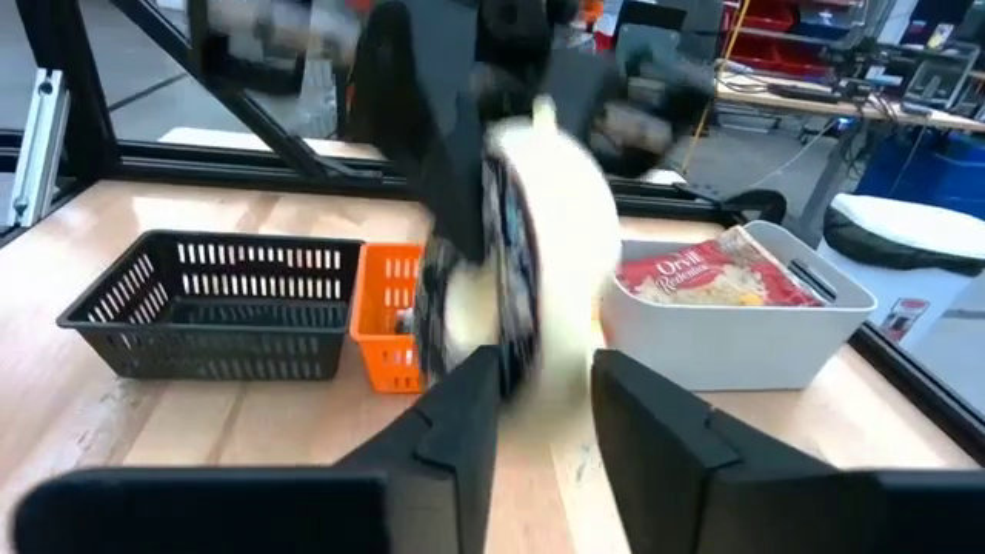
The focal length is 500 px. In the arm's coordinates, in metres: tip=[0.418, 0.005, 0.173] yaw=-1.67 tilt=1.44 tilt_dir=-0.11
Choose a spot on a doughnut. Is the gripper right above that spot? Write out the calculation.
Doughnut: pixel (531, 262)
Spot straight below the gripper: (543, 363)
Error right in the picture ~ -0.005 m
Error up in the picture ~ 0.008 m
Picture right, in the arm's axes = (cos(yaw), sin(yaw)) = (cos(-1.67), sin(-1.67)) = (-0.099, -0.995)
Picture up, in the arm's axes = (-sin(yaw), cos(yaw)) = (0.995, -0.099)
Move = error right * picture right + error up * picture up = -0.005 * (-0.099, -0.995) + 0.008 * (0.995, -0.099) = (0.008, 0.004) m
New position = tip + move = (0.418, 0.005) + (0.008, 0.004) = (0.426, 0.009) m
Distance to move = sqrt(0.008**2 + 0.004**2) = 0.009 m
Lined up (within 0.02 m)? 0.009 < 0.02, so yes
